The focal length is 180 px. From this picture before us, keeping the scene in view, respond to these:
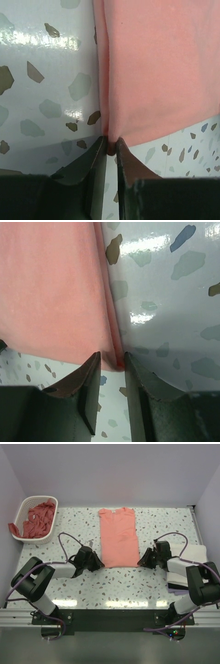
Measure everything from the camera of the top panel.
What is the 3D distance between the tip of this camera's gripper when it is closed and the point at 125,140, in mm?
15

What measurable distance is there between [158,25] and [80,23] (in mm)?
66

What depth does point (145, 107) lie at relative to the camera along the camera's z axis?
0.513 ft

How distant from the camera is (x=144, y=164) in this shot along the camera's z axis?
0.633 ft

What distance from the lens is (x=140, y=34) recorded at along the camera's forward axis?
0.451ft

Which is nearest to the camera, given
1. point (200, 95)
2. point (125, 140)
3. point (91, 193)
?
point (91, 193)

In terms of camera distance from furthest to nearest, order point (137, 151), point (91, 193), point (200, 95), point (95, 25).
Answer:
point (200, 95)
point (137, 151)
point (95, 25)
point (91, 193)

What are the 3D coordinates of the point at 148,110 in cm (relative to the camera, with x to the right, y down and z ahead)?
(3.4, 0.0, 15.9)

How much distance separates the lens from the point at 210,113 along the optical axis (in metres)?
0.239

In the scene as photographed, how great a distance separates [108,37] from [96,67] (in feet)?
0.076

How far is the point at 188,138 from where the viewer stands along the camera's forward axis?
9.30 inches

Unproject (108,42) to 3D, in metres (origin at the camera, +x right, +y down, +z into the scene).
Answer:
(-0.001, -0.049, 0.128)

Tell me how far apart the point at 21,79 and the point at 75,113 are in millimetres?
42

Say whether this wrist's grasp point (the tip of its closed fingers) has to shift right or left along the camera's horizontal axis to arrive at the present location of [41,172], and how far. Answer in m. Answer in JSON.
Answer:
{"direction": "left", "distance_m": 0.049}

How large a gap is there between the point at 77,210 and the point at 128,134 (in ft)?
0.340

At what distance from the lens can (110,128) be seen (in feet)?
0.462

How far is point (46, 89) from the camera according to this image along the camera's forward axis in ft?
0.386

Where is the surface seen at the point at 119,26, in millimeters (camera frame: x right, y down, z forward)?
(7, -59, 126)

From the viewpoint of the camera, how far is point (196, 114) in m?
0.213

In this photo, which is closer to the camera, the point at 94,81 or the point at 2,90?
the point at 2,90

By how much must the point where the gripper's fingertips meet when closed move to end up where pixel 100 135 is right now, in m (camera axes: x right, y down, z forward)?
(-0.009, -0.005, 0.002)

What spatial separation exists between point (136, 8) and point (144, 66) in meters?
0.043

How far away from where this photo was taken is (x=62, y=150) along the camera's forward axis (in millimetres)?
133

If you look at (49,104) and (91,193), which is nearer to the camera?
(91,193)

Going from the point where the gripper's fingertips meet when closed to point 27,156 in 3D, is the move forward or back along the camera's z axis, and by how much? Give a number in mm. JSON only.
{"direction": "back", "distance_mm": 28}

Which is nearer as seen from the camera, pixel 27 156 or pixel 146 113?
pixel 27 156
